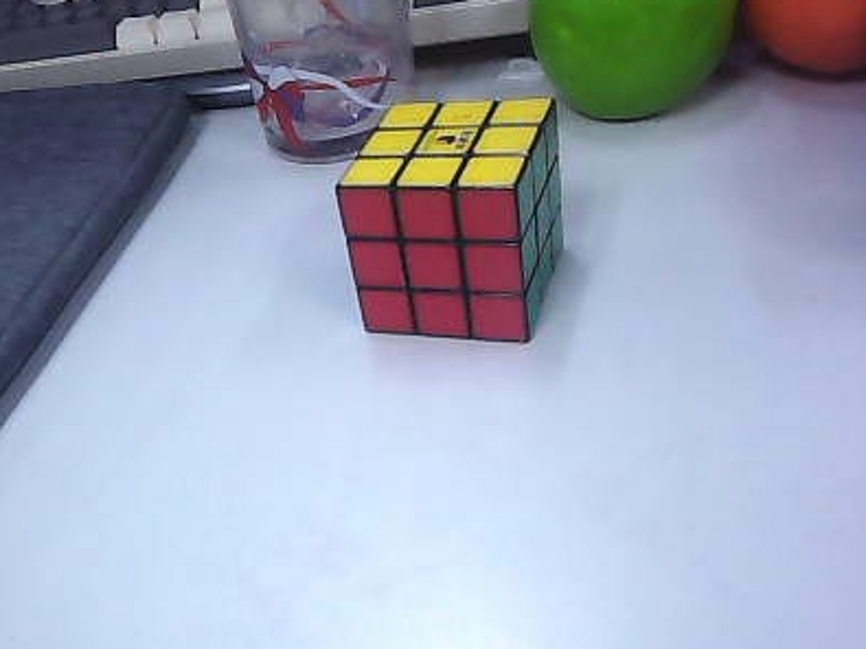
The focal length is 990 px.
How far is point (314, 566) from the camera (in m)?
0.27
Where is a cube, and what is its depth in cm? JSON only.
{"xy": [452, 191], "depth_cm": 29.9}
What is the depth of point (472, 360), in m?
0.32
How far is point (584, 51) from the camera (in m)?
0.40
